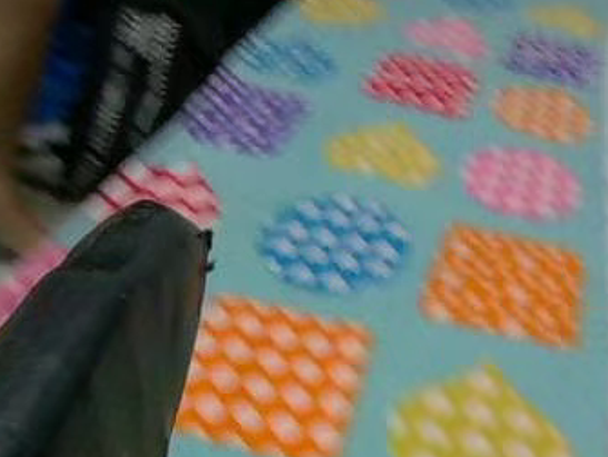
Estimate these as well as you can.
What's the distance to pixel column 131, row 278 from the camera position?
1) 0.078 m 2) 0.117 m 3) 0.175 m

1) 0.078 m

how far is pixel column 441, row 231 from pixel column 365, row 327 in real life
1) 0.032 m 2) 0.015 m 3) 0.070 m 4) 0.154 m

4) 0.154 m

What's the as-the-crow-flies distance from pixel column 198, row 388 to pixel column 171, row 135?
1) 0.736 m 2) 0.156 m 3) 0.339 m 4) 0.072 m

3) 0.339 m

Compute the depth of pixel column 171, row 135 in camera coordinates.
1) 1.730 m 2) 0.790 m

2) 0.790 m

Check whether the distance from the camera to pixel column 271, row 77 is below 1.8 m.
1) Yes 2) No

1) Yes

